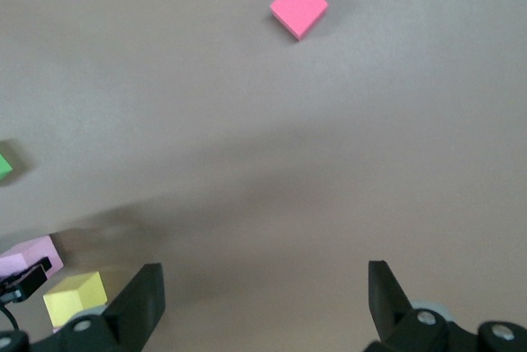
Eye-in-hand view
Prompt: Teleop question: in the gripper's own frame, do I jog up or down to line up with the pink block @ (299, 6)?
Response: Up

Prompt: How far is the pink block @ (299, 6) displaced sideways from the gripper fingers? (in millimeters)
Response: Right by 27 millimeters

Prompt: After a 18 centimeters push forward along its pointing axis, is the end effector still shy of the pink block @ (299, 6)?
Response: Yes

